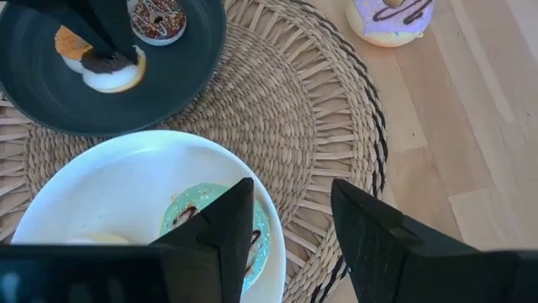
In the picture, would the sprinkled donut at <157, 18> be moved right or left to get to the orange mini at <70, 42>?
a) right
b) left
b
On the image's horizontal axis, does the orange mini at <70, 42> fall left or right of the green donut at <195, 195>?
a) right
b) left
b
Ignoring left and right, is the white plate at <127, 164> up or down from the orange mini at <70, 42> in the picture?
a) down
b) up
a
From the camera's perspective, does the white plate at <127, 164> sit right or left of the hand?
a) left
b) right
a
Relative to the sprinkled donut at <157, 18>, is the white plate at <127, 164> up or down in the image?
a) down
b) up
a
